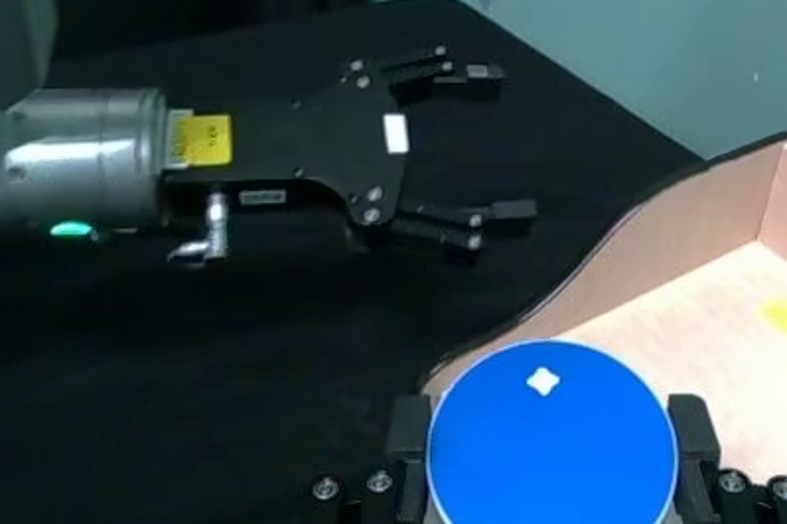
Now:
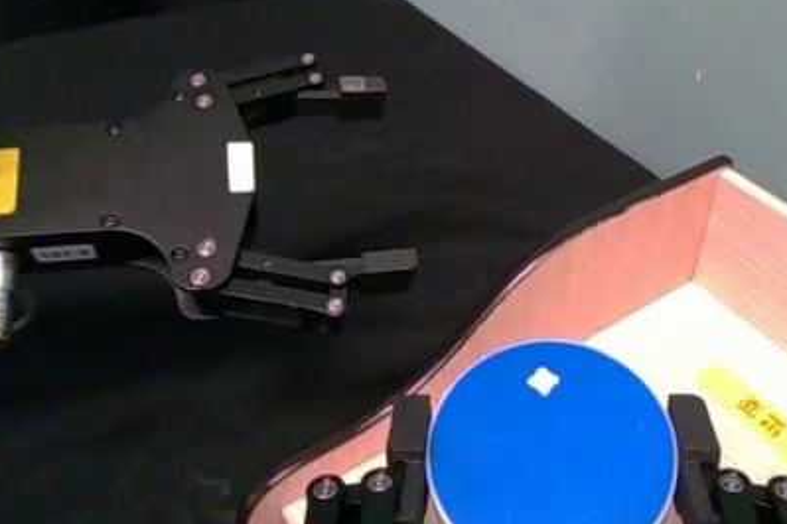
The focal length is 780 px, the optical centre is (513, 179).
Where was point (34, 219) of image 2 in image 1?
[244, 168]
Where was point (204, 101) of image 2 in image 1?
[362, 82]
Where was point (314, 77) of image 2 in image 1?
[446, 66]
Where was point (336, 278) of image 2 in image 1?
[474, 221]
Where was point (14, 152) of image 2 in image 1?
[226, 118]
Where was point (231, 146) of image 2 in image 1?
[387, 118]
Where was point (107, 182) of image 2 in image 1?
[296, 142]
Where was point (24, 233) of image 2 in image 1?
[237, 179]
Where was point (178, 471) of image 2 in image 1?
[323, 393]
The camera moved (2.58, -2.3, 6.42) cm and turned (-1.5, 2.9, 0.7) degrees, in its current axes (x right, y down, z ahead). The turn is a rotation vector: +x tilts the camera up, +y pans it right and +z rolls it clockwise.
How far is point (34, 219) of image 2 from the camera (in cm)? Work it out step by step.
In image 1: (244, 168)
Lens distortion: small
Without the rotation = (244, 168) rotated by (1.5, -2.9, -0.7) degrees = (199, 151)
Parallax in x = 199 - 34 = 165 px
Pixels from centre = 199 - 513 = -314 px
Depth = (focal length * move right - pixels from centre * move ahead) / parallax = (780 * 2.58 - (-314) * 6.42) / 165 = (2012.4 - (-2015.88)) / 165 = 4028.28 / 165 = 24.4 cm
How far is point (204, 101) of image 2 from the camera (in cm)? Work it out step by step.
In image 1: (362, 82)
Lens distortion: small
Without the rotation = (362, 82) rotated by (1.5, -2.9, -0.7) degrees = (319, 62)
Parallax in x = 319 - 204 = 115 px
Pixels from centre = 319 - 513 = -194 px
Depth = (focal length * move right - pixels from centre * move ahead) / parallax = (780 * 2.58 - (-194) * 6.42) / 115 = (2012.4 - (-1245.48)) / 115 = 3257.88 / 115 = 28.3 cm
